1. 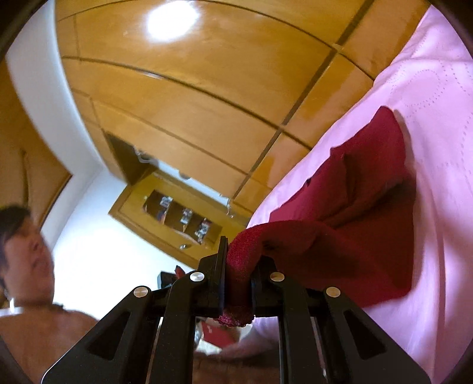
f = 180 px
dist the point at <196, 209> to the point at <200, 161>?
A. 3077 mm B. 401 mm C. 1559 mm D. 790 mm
C
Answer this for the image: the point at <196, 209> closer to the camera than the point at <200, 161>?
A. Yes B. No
B
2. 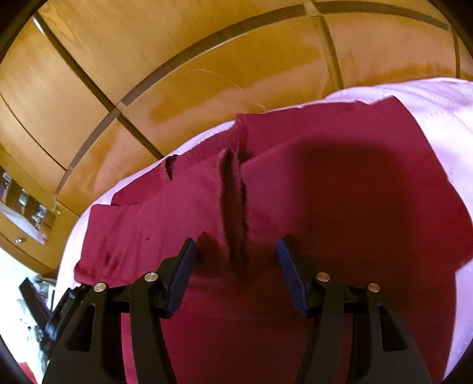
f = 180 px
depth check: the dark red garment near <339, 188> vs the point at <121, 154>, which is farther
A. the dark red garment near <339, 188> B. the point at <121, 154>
B
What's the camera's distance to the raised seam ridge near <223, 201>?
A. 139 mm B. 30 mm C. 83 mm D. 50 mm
A
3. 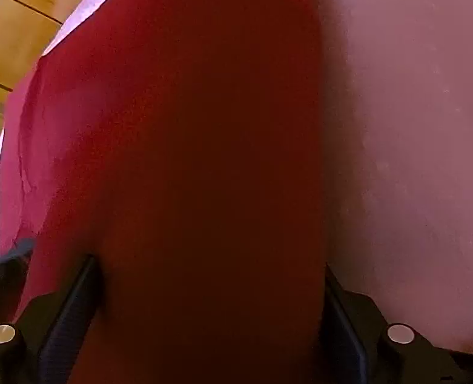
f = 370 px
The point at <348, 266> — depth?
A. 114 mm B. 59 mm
A
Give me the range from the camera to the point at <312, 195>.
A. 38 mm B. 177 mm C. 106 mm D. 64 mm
C
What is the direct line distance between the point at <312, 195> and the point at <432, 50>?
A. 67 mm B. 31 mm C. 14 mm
A
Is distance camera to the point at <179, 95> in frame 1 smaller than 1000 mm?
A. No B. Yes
B
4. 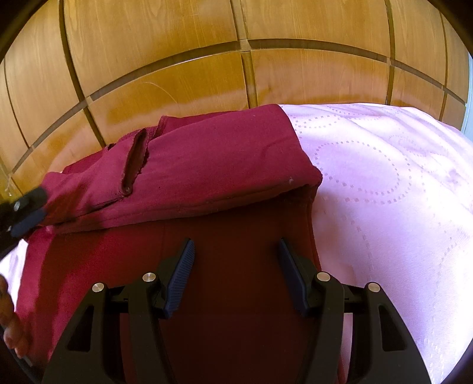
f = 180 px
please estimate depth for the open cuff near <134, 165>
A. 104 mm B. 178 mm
B
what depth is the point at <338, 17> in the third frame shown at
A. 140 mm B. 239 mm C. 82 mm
A
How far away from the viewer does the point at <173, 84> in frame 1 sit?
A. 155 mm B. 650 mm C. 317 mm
B
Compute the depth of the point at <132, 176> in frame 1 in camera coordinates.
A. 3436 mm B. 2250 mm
B
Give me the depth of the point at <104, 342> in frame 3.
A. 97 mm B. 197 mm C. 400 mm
A
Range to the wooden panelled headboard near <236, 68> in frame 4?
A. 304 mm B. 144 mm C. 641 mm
A
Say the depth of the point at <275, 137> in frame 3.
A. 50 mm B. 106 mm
B
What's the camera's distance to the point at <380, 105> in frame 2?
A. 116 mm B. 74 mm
A
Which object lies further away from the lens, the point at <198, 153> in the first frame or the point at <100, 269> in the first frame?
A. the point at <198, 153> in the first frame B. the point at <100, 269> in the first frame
B
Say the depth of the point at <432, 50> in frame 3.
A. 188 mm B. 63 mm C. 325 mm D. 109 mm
D
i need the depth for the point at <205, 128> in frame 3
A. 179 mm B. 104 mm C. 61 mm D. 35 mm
B
